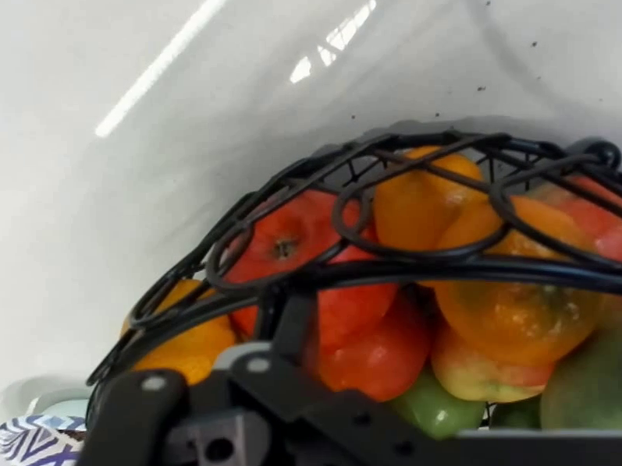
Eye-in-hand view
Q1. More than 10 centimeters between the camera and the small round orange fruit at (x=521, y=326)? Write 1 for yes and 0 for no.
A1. 1

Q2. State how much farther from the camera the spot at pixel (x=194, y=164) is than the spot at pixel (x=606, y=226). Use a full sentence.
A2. Compared with the spot at pixel (x=606, y=226), the spot at pixel (x=194, y=164) is farther from the lens by 8.4 centimeters.

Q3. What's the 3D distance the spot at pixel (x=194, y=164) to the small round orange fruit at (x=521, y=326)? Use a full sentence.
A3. The straight-line distance between the spot at pixel (x=194, y=164) and the small round orange fruit at (x=521, y=326) is 16.4 centimeters.

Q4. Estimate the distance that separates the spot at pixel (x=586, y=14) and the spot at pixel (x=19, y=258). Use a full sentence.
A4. Taking depth into account, the spot at pixel (x=586, y=14) and the spot at pixel (x=19, y=258) are 30.9 centimeters apart.

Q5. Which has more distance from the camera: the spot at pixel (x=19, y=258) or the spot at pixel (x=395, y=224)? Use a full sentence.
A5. Looking at the spot at pixel (x=395, y=224) and the spot at pixel (x=19, y=258), the one further back is the spot at pixel (x=19, y=258).

